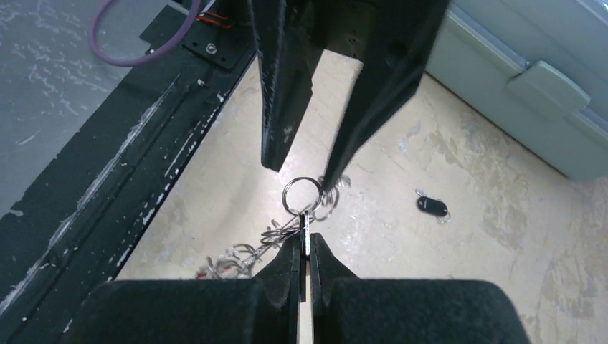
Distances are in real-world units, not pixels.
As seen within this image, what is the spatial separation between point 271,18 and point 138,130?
0.284 metres

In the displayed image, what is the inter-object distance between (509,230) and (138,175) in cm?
52.0

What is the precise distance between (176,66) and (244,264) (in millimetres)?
258

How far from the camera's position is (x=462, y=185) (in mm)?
473

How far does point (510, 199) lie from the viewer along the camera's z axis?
1.624ft

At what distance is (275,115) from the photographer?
0.154 m

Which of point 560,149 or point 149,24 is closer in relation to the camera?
point 149,24

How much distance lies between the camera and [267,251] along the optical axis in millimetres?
355

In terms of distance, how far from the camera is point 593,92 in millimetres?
413

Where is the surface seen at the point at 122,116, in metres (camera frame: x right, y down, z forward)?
(-0.211, -0.067, 0.348)

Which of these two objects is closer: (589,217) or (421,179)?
(421,179)

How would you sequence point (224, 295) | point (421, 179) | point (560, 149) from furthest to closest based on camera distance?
point (560, 149) → point (421, 179) → point (224, 295)

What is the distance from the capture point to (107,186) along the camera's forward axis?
0.324m

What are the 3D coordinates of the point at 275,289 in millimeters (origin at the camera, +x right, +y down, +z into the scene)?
(-9, 28, 78)

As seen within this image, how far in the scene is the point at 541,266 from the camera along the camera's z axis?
47.0 centimetres

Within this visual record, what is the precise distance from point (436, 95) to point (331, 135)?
214 mm

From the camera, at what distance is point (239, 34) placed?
42.6cm
